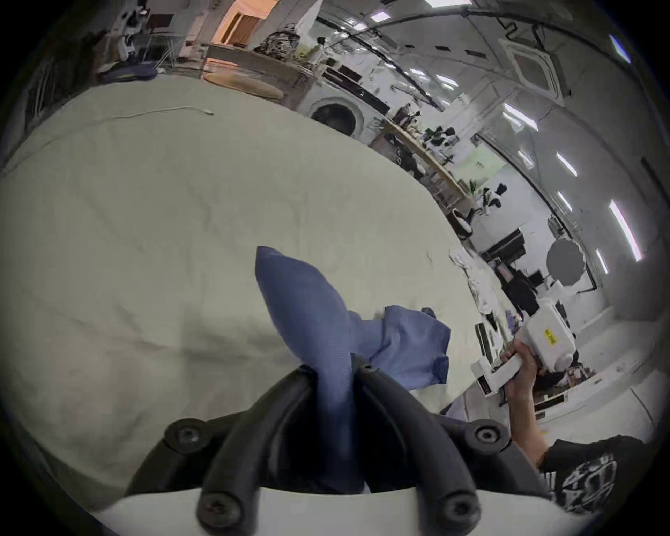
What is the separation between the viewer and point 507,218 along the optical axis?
3.558 meters

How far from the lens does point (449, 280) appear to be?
0.628m

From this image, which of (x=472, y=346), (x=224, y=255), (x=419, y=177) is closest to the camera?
(x=224, y=255)

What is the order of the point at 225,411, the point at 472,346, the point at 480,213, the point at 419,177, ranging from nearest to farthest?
the point at 225,411, the point at 472,346, the point at 480,213, the point at 419,177

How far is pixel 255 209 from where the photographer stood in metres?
0.301

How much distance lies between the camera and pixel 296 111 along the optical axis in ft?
3.636

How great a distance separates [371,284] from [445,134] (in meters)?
4.757

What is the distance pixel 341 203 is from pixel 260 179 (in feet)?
0.649

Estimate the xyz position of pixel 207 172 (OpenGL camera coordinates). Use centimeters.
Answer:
(-22.2, 16.6, -27.4)

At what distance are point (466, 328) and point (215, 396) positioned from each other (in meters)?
0.672

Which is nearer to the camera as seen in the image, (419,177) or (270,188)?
(270,188)

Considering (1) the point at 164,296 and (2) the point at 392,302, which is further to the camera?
(2) the point at 392,302

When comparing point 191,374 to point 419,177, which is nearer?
point 191,374

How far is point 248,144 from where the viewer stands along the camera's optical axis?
37.9 centimetres

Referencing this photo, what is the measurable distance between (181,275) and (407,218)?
67.7 cm

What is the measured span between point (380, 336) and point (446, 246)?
0.678 meters

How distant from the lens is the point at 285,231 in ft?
1.042

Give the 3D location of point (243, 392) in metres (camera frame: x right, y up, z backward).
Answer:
(-0.097, -0.131, -0.170)

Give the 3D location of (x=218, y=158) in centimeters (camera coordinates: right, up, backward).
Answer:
(-22.5, 21.2, -30.4)

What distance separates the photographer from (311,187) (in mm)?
424

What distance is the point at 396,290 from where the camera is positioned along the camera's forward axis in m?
0.413

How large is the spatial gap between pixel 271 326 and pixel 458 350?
19.32 inches

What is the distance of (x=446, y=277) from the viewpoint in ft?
2.032
